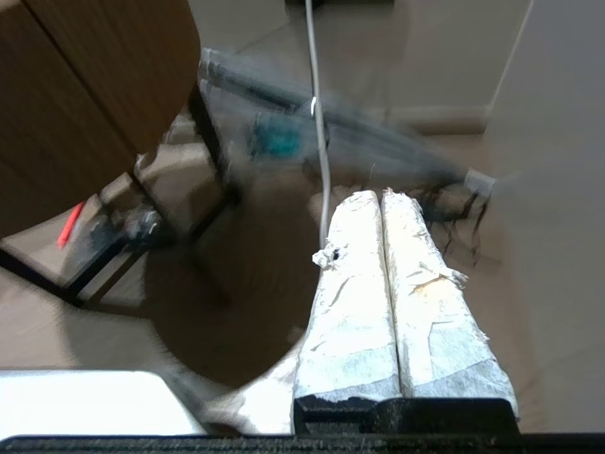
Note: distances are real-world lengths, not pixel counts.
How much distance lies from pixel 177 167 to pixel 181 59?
1.942 ft

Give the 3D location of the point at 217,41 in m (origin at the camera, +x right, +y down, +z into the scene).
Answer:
(-0.153, -0.336, 0.748)

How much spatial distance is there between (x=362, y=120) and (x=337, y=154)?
0.084m

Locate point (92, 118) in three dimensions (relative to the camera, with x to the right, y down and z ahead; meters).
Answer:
(-0.159, -0.083, 0.325)

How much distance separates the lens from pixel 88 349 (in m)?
0.783

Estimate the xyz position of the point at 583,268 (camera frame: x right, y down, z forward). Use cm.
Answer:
(37.2, 5.6, 49.7)

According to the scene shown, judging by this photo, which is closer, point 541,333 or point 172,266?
point 541,333

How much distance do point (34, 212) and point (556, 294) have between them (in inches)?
25.62

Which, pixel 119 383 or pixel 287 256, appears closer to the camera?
pixel 119 383

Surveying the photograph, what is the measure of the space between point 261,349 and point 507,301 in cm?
46.6

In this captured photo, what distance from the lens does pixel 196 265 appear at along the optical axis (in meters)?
0.821

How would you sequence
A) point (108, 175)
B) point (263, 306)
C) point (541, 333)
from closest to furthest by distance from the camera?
point (108, 175) → point (541, 333) → point (263, 306)

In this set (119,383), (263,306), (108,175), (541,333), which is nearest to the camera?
(108,175)

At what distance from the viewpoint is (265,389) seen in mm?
710

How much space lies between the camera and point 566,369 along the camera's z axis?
0.536 metres

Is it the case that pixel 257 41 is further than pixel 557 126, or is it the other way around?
pixel 257 41

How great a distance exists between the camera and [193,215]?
881 mm

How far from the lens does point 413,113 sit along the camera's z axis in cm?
85.5

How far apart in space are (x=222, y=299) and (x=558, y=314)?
22.70 inches

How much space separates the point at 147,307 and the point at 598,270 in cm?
74.6

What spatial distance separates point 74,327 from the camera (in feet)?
2.635

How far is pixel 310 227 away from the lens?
2.719 feet

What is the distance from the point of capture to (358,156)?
2.695 feet
